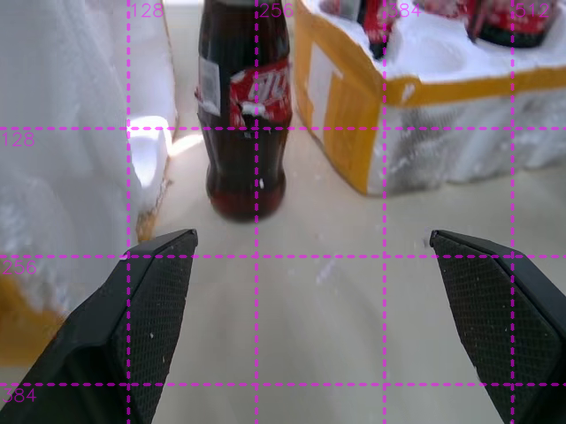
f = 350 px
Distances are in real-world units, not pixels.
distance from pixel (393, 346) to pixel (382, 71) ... 15.6 cm
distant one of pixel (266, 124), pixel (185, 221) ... Pixel (185, 221)
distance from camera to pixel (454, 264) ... 9.1 cm
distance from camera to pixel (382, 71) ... 20.3 cm
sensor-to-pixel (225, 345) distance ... 18.0 cm
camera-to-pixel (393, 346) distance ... 18.4 cm
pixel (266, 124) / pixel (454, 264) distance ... 13.4 cm
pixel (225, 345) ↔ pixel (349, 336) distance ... 6.6 cm
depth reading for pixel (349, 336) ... 18.8 cm
